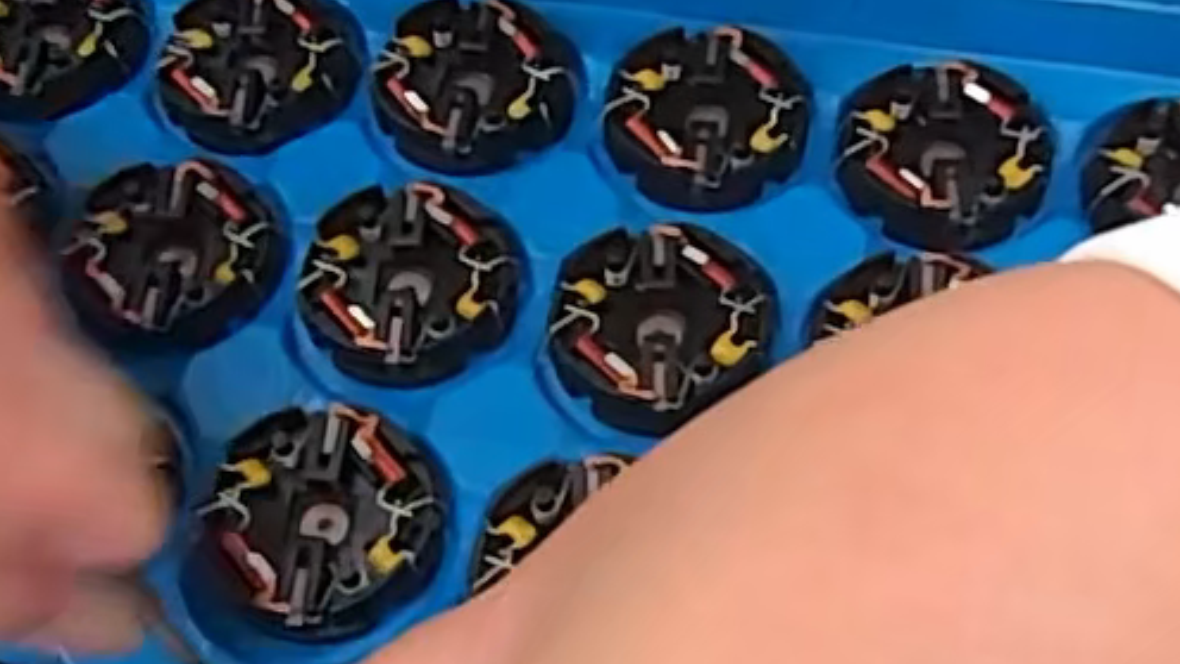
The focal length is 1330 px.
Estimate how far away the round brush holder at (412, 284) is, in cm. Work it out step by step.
Edge pixels: (297, 284), (527, 284)
Actual size ≈ 3.4 cm
Size in pixels = 527 - 297 = 230 px
Distance = focal length * actual size / size in pixels = 1330 * 3.4 / 230 = 19.7 cm
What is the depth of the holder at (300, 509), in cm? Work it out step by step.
Edge pixels: (190, 525), (449, 525)
Actual size ≈ 3.5 cm
Size in pixels = 449 - 190 = 259 px
Distance = focal length * actual size / size in pixels = 1330 * 3.5 / 259 = 18.0 cm
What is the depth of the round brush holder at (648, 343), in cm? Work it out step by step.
Edge pixels: (547, 325), (779, 325)
Actual size ≈ 3.4 cm
Size in pixels = 779 - 547 = 232 px
Distance = focal length * actual size / size in pixels = 1330 * 3.4 / 232 = 19.5 cm
